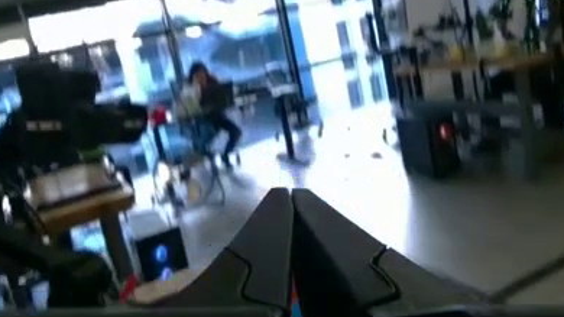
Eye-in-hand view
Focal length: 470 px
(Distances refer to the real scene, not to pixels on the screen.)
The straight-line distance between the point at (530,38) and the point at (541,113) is 2.0 ft.
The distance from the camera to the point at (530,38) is 11.7 ft.
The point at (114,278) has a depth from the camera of 2.7 ft.
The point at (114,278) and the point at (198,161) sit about 12.9 ft from each other.
